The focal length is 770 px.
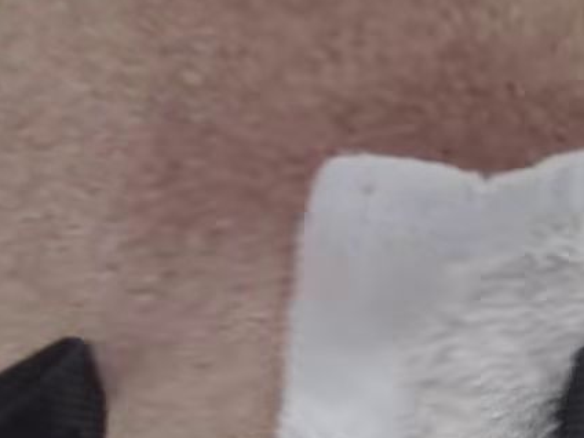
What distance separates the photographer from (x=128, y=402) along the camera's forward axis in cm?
10.7

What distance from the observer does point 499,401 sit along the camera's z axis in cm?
10.2

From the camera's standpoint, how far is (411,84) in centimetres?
9.9

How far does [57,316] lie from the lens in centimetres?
10.7

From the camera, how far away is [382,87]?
100 millimetres

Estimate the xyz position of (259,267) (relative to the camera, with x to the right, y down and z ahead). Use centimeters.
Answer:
(-0.4, 0.7, 10.3)

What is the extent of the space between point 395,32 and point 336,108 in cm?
1.3

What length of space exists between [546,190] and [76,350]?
0.233 feet

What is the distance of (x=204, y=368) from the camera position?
106 mm

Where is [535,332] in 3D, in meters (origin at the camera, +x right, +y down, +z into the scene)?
(0.034, 0.016, 0.102)

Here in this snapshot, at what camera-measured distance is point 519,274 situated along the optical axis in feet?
0.341

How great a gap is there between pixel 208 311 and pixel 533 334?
4.6 centimetres

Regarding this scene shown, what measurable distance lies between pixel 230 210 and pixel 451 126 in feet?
0.104

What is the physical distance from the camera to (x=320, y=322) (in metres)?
0.103

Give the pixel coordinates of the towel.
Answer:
(484, 314)
